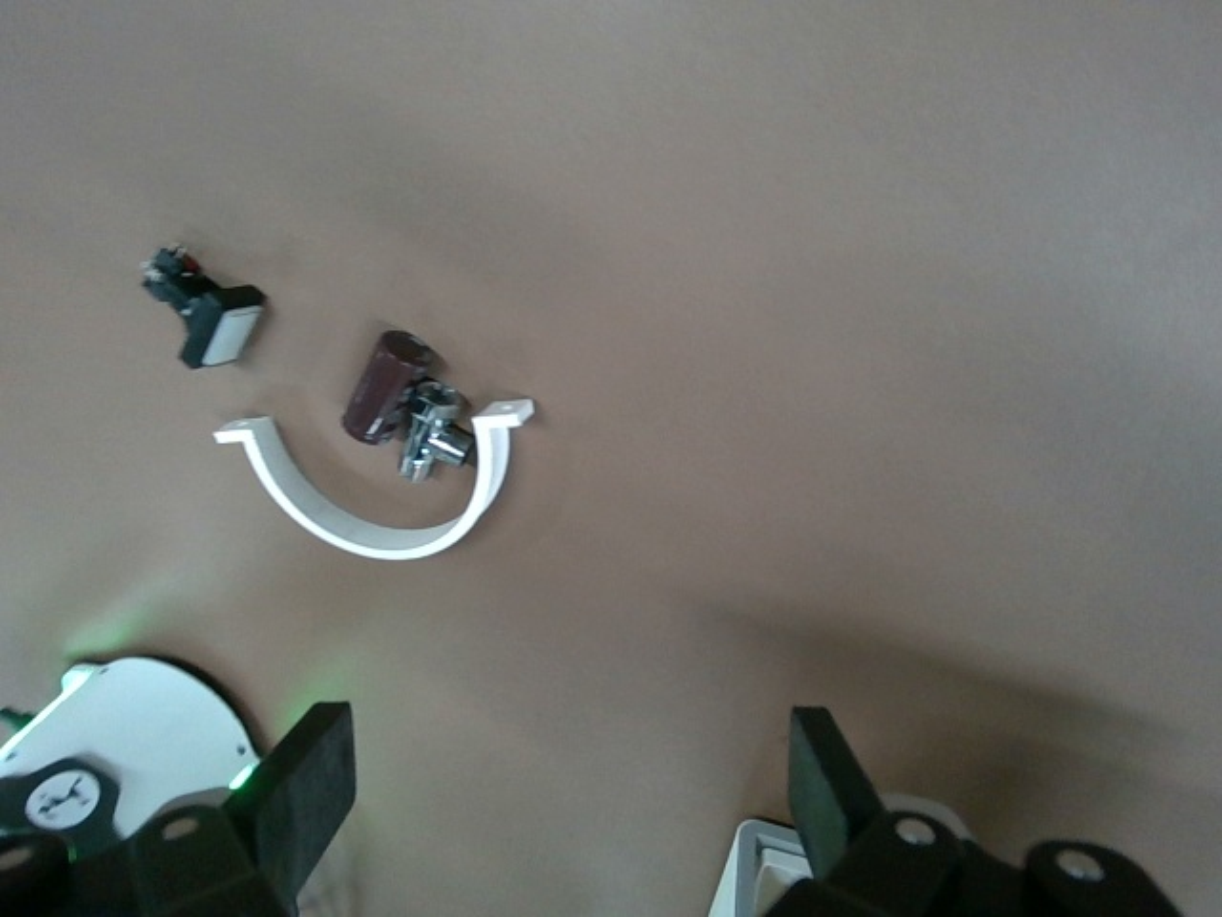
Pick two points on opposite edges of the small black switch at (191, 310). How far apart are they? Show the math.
Actual span ≈ 6.2 cm
Endpoints: (143, 285), (246, 340)
Apparent span = sqrt((246 - 143)^2 + (340 - 285)^2) = 117 px
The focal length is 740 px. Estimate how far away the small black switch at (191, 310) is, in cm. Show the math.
Depth = focal length * actual span / apparent span = 740 * 6.2 / 117 = 39.2 cm
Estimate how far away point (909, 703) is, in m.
0.44
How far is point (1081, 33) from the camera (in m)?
0.29
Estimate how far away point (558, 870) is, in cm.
58.1
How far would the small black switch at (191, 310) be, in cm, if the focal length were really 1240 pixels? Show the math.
Depth = focal length * actual span / apparent span = 1240 * 6.2 / 117 = 65.7 cm
